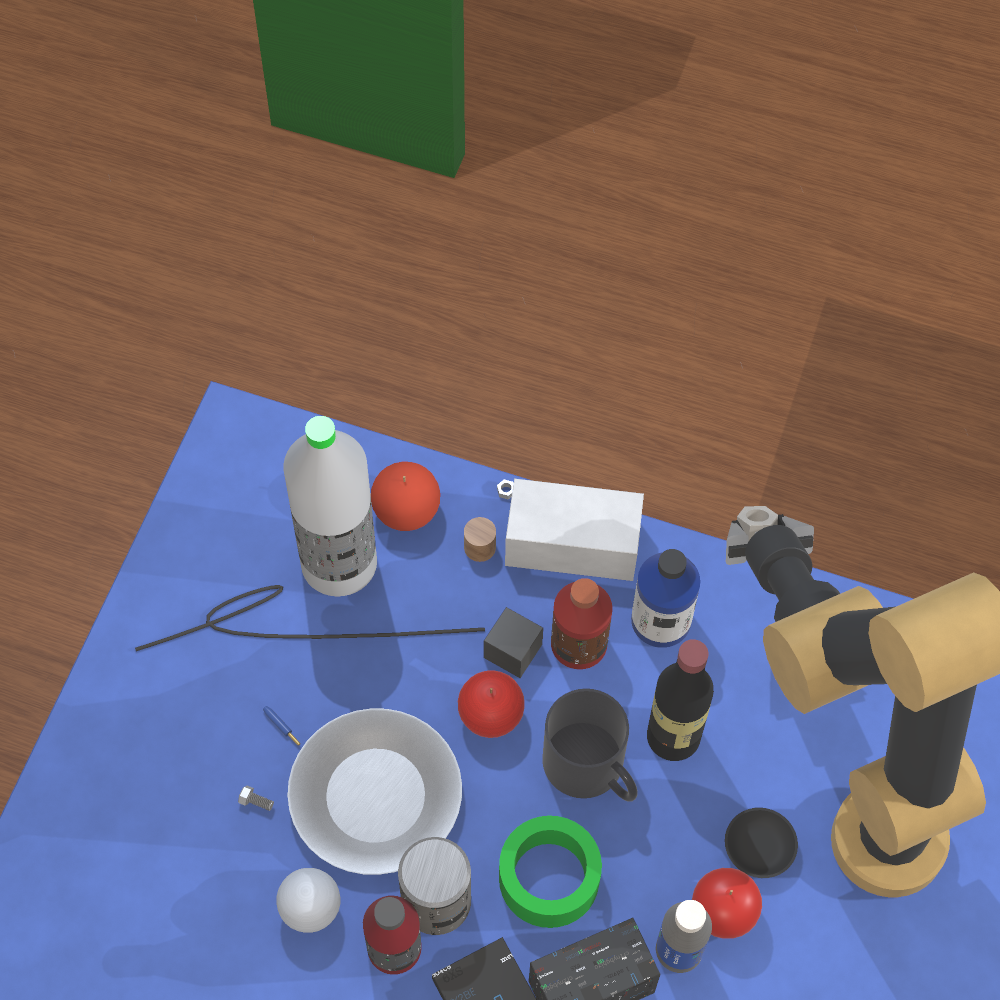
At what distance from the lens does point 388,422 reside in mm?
3222

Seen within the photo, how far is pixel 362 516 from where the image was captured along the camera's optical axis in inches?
84.73

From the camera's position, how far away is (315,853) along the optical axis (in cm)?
212.5

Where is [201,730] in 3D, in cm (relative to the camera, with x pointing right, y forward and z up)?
(-33.0, 221.0, -25.5)

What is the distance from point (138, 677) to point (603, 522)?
1.805 ft

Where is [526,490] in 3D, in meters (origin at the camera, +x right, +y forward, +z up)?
(0.030, 2.272, 0.011)

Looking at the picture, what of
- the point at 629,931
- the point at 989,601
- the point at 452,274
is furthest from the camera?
the point at 452,274

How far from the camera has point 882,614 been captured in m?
1.78

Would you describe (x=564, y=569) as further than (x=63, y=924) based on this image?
Yes

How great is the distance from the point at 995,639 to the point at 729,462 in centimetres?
145.0

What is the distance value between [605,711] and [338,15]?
146.3cm

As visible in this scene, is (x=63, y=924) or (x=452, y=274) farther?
(x=452, y=274)

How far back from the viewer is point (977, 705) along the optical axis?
223.3cm

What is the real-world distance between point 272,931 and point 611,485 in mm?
1240

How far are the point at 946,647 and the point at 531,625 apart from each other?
591mm

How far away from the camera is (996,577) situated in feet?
10.18

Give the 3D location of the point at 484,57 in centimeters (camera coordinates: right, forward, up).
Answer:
(-2.8, 357.2, 79.1)

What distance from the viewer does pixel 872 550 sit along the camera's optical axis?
10.248 feet

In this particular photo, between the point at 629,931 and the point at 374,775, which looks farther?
the point at 374,775

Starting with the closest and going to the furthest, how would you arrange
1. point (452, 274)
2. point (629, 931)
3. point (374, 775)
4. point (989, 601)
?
point (989, 601)
point (629, 931)
point (374, 775)
point (452, 274)

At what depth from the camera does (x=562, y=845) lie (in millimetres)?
2149

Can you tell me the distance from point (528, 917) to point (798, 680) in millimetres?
406

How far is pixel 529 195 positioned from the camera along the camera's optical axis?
3.43 m
